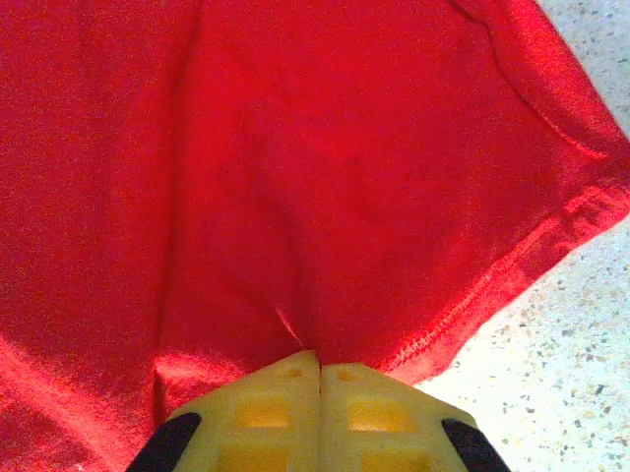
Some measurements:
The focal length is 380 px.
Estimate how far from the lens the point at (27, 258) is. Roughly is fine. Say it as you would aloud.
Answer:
Thirteen centimetres
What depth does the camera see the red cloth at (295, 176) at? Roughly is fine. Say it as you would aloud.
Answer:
Fifteen centimetres
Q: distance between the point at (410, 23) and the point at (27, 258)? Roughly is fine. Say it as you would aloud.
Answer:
Eighteen centimetres
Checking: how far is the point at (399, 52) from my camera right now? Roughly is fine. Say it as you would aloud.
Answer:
Seventeen centimetres
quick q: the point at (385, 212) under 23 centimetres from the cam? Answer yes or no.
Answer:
Yes
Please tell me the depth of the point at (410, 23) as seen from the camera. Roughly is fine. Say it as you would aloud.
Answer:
Seventeen centimetres
